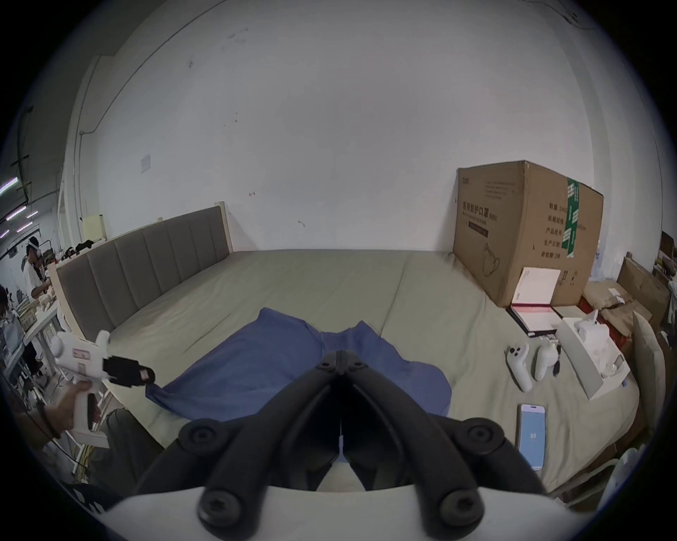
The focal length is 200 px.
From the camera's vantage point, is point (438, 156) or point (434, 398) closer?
point (434, 398)

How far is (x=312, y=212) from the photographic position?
1166 millimetres

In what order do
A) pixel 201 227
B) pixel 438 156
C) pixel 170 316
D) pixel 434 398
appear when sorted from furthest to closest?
1. pixel 201 227
2. pixel 438 156
3. pixel 170 316
4. pixel 434 398

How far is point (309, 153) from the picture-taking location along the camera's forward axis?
1.024 meters

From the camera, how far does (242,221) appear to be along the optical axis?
4.176ft

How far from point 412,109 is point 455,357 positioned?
1.174 m

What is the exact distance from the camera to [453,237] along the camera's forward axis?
1061mm

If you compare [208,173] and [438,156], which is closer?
[438,156]

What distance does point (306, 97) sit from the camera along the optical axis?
875mm

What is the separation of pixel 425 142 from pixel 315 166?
0.639 meters

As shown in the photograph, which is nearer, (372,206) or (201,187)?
(372,206)

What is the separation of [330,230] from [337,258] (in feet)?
0.750

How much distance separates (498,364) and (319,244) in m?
1.093

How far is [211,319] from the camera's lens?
1.899 feet

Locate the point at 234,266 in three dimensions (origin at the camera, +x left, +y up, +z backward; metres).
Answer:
(0.594, 0.027, -1.050)

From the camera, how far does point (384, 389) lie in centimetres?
7.1

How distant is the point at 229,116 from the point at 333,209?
3.332ft

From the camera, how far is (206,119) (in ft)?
3.247

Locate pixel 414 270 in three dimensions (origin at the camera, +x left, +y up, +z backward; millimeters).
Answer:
(-343, 0, -861)

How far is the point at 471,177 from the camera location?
0.755 meters

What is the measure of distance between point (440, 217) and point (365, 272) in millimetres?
592

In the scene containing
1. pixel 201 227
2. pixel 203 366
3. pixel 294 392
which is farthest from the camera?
pixel 201 227

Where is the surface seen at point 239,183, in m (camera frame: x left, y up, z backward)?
(0.663, 0.587, -1.164)
